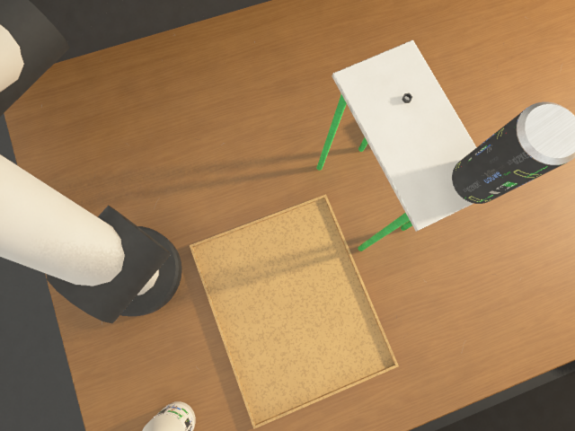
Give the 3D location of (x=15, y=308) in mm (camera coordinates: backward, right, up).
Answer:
(-1556, -962, -329)

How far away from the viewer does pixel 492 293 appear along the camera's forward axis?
2.425 feet

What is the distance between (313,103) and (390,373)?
0.48 meters

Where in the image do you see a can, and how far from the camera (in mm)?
(517, 153), 351 mm

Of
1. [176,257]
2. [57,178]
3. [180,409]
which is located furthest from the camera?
[57,178]

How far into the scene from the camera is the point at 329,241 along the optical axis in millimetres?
743

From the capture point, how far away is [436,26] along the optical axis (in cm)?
84.5

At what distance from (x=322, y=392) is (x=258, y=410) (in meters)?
0.10

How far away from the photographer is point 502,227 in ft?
2.51

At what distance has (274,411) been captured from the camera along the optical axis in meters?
0.68

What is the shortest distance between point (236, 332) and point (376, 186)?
34.4 cm

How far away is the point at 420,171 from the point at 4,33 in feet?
1.52

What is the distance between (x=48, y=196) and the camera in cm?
42.9

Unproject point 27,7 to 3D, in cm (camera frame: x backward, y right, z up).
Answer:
(-47.5, -28.1, 22.5)

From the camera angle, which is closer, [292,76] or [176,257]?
[176,257]

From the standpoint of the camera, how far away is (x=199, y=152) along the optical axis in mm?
770

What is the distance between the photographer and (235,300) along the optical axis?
716 mm

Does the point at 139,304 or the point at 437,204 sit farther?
the point at 139,304
